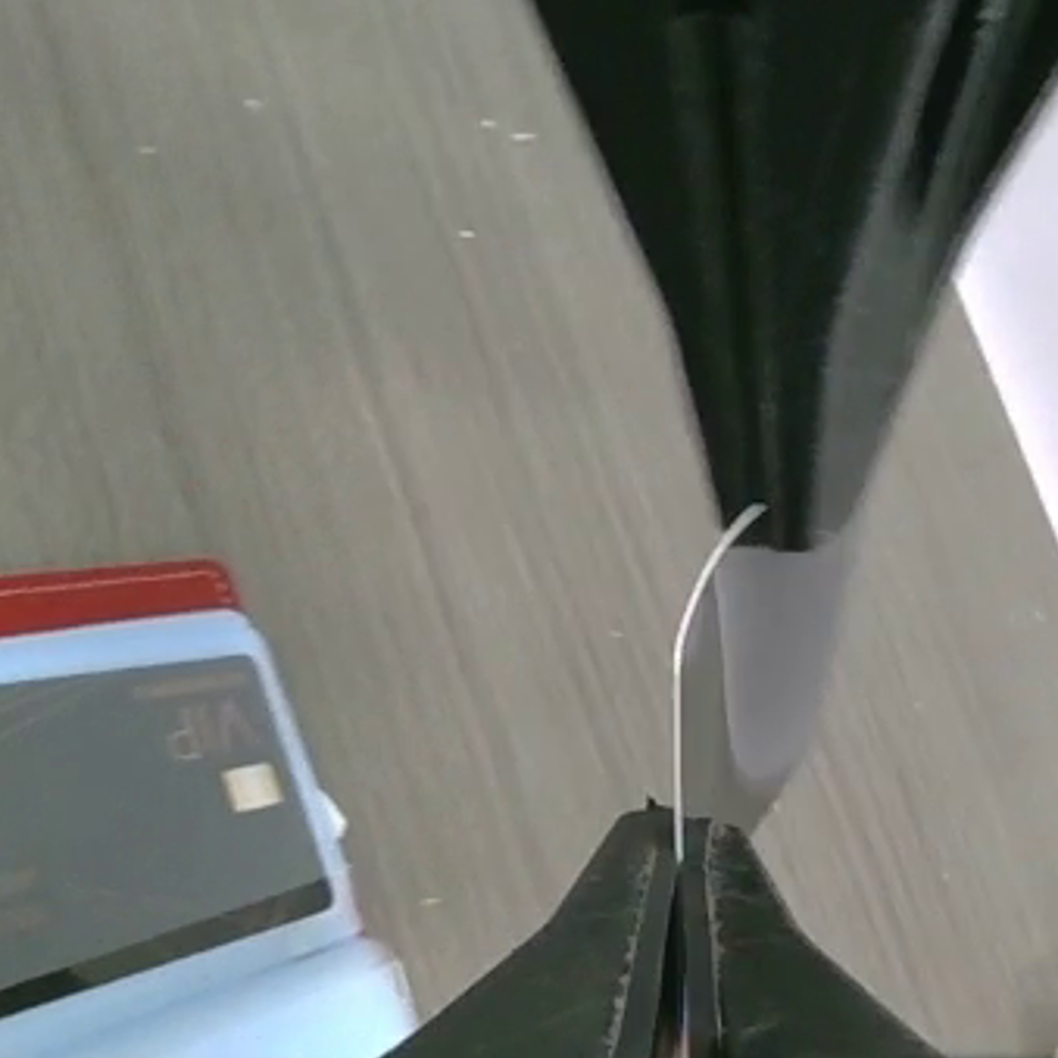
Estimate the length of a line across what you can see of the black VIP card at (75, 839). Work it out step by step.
Actual size ≈ 5.3 cm
Edges: (30, 682), (116, 979)
Apparent size = √((116 − 30)² + (979 − 682)²) = 309 px
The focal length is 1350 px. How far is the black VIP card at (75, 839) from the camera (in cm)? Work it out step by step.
Distance from the camera = focal length × actual size / apparent size = 1350 × 5.3 / 309 = 23.2 cm
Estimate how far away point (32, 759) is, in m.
0.23
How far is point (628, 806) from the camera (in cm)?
36.5
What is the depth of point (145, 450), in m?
0.28
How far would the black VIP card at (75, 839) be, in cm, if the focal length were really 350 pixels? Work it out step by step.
Distance from the camera = focal length × actual size / apparent size = 350 × 5.3 / 309 = 6.0 cm
